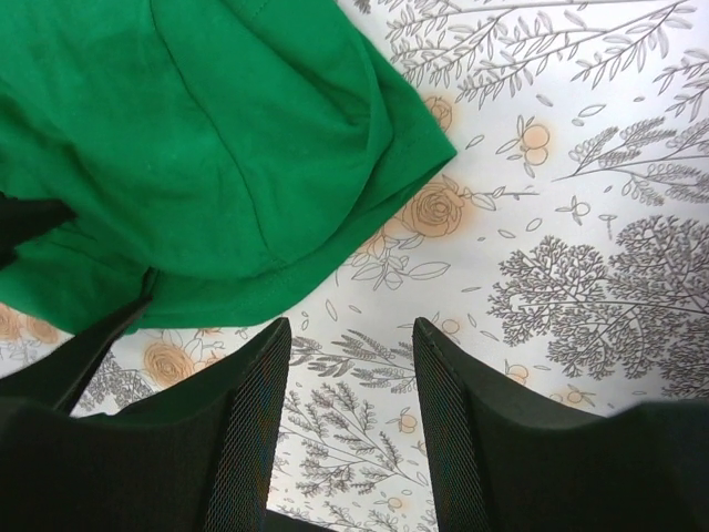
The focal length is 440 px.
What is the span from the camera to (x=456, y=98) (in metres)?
0.18

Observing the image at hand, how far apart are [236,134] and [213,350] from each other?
0.14 meters

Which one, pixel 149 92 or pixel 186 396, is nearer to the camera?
pixel 186 396

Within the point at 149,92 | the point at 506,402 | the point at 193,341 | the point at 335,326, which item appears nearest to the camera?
the point at 506,402

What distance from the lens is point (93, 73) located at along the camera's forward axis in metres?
0.19

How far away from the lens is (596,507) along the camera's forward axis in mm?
42

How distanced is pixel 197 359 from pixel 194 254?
0.09 metres

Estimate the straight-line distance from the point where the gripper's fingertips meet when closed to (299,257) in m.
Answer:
0.07

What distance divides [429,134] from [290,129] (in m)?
0.06

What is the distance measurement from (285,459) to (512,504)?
0.854 ft

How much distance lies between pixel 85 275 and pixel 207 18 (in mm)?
164

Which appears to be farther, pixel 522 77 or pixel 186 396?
pixel 522 77

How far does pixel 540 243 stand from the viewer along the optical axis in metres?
0.19

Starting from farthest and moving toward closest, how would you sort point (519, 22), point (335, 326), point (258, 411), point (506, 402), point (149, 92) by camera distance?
point (335, 326) > point (149, 92) > point (519, 22) > point (258, 411) > point (506, 402)

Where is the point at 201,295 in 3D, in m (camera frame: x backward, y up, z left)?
(-0.240, -0.013, 0.085)

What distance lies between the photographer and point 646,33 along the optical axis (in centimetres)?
15.6

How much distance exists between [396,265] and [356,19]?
0.362 ft

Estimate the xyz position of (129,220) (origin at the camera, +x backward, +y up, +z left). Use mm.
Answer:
(-217, 26, 113)

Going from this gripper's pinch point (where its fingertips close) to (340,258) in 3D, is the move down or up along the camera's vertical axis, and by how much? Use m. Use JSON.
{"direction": "up", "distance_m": 0.025}

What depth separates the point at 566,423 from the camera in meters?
0.06

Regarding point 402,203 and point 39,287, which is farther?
point 39,287

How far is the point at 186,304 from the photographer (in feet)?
0.80

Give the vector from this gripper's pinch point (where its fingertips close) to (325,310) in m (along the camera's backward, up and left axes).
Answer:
(-0.090, -0.003, 0.015)

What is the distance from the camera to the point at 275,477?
30.3 centimetres

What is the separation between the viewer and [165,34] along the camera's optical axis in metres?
0.17

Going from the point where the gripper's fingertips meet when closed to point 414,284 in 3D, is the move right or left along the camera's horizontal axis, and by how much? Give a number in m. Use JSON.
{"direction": "right", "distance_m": 0.031}

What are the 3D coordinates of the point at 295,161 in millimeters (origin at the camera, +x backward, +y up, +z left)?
(-197, 50, 27)
